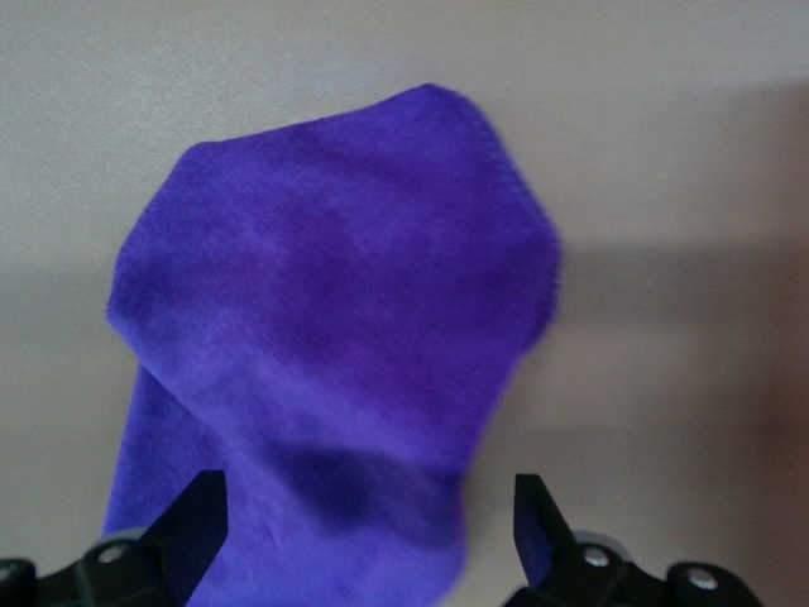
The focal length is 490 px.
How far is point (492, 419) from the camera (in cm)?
19.1
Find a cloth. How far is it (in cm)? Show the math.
Pixel: (341, 304)
Endpoints: (126, 344), (528, 349)
Apparent size = sqrt((528 - 126)**2 + (349 - 344)**2) = 402 px
Physical size ~ 13.3 cm
Depth = focal length * physical size / apparent size = 490 * 13.3 / 402 = 16.2 cm
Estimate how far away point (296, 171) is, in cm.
16.7
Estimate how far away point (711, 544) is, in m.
0.197
